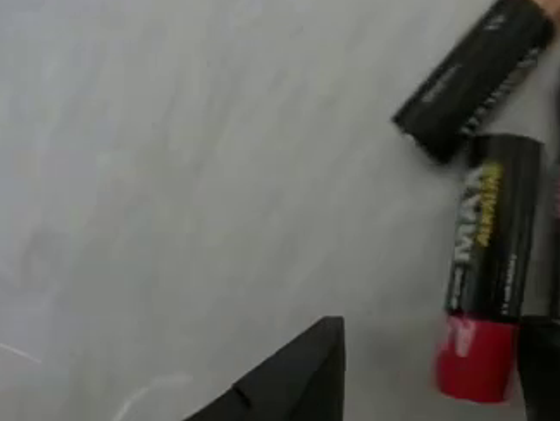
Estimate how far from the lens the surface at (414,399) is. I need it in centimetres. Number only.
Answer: 10.6
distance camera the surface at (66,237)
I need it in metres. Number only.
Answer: 0.134
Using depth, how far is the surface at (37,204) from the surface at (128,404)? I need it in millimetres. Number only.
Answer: 50
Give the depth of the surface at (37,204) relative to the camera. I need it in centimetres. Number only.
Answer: 13.7
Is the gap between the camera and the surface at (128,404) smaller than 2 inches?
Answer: no
